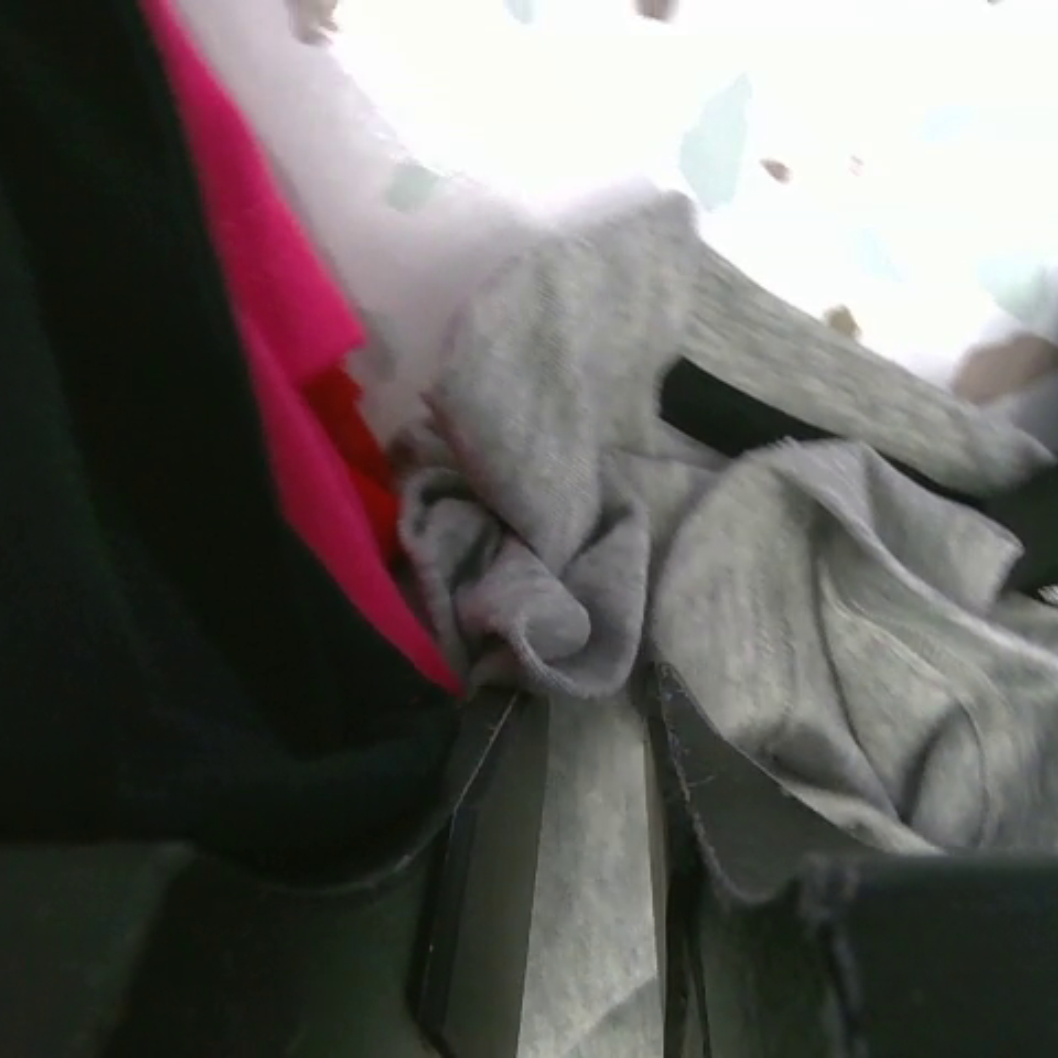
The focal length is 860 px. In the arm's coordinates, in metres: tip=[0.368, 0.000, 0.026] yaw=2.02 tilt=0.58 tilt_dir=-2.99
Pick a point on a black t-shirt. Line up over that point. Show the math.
Black t-shirt: pixel (56, 508)
Going straight down, the gripper lands at: (592, 678)
Offset right in the picture ≈ -0.073 m
Offset up in the picture ≈ 0.037 m
Picture right, in the arm's axes = (cos(yaw), sin(yaw)) = (cos(2.02), sin(2.02)) = (-0.434, 0.901)
Picture up, in the arm's axes = (-sin(yaw), cos(yaw)) = (-0.901, -0.434)
Move = offset right × picture right + offset up × picture up = -0.073 × (-0.434, 0.901) + 0.037 × (-0.901, -0.434) = (-0.002, -0.082) m
Goal = tip + move = (0.368, 0.000) + (-0.002, -0.082) = (0.366, -0.082) m
Length of the move = √((-0.002)² + (-0.082)²) = 0.082 m
Lined up before moving (within 0.02 m)? 0.082 ≥ 0.02, so no
